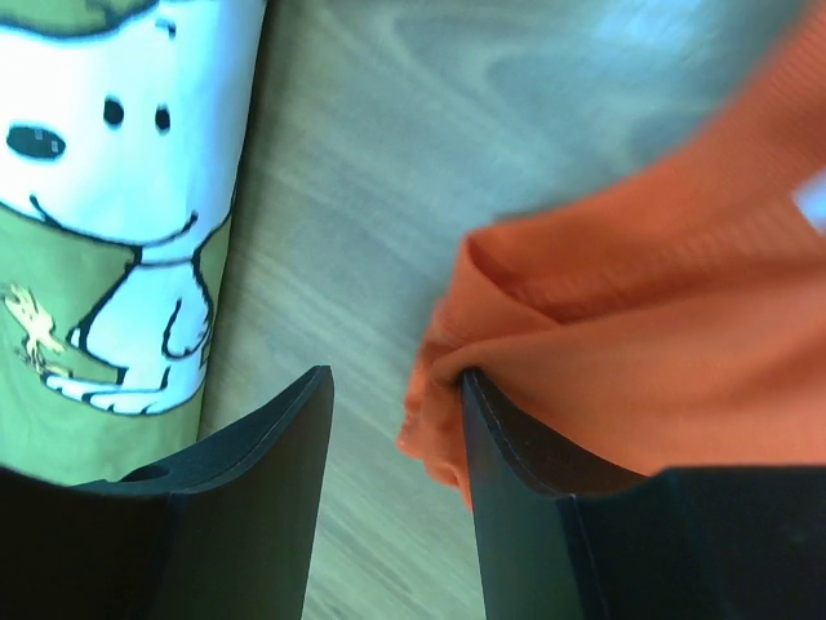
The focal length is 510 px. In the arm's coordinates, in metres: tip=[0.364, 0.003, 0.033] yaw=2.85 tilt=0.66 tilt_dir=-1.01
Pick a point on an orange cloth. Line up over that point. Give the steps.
Orange cloth: at (647, 315)
Where the gripper would land: (420, 356)
Gap right in the image ≈ 0.063 m
Gap up in the image ≈ 0.030 m
Image right, in the arm's axes = (cos(yaw), sin(yaw)) = (cos(2.85), sin(2.85)) = (-0.958, 0.287)
Image up, in the arm's axes = (-sin(yaw), cos(yaw)) = (-0.287, -0.958)
Move = gap right × image right + gap up × image up = 0.063 × (-0.958, 0.287) + 0.030 × (-0.287, -0.958) = (-0.069, -0.011) m
Goal = tip + move = (0.364, 0.003) + (-0.069, -0.011) = (0.295, -0.008) m
Distance to move = √((-0.069)² + (-0.011)²) = 0.070 m
Lined up to begin with (within 0.02 m)? 0.070 ≥ 0.02, so no
